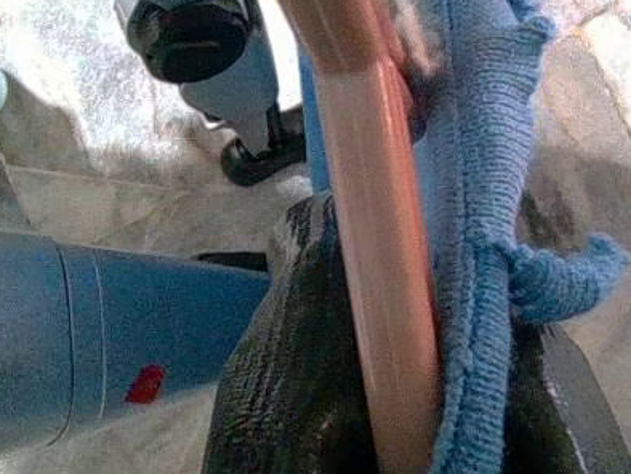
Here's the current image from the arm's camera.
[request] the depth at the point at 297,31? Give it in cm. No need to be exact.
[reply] Maybe 6 cm.
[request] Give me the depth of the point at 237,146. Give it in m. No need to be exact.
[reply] 0.79 m from the camera.
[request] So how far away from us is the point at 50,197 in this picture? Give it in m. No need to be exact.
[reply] Estimated at 0.90 m.
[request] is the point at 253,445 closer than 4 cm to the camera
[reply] No
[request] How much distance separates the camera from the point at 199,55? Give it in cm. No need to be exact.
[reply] About 48 cm from the camera.
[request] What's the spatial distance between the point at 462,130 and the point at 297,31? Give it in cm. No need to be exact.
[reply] I'd say 2 cm.
